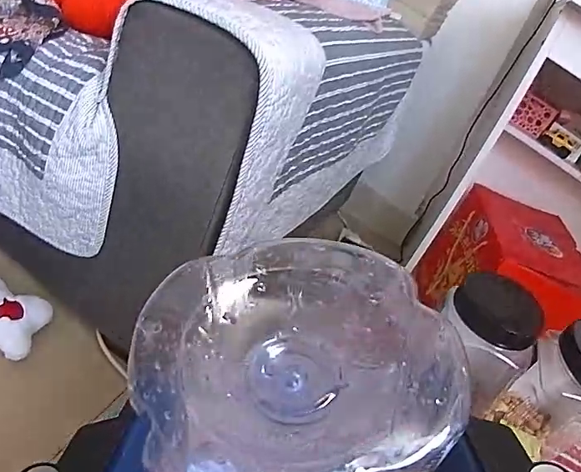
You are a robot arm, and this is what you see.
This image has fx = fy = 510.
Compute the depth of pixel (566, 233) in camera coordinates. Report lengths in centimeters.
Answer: Pixel (566, 233) sits about 114.7 cm away.
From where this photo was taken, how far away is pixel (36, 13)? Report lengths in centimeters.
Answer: Somewhere near 66.0 cm.
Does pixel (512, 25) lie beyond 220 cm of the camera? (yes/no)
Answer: no
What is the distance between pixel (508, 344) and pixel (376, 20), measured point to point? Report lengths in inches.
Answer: About 20.4 in.
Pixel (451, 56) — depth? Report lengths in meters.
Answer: It's roughly 1.192 m from the lens.
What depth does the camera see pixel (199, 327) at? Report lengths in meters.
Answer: Depth: 0.103 m.
